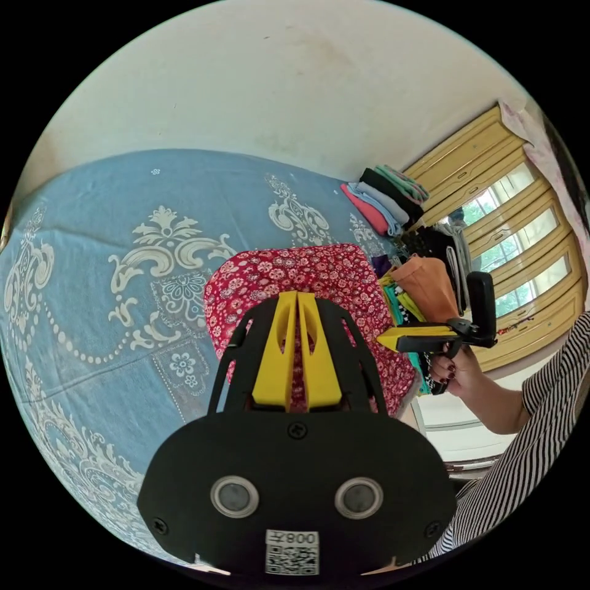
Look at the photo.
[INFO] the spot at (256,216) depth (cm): 44.9
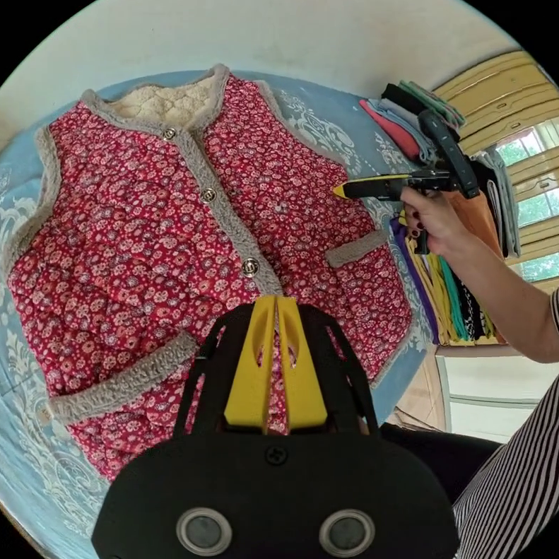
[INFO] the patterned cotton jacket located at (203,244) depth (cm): 27.2
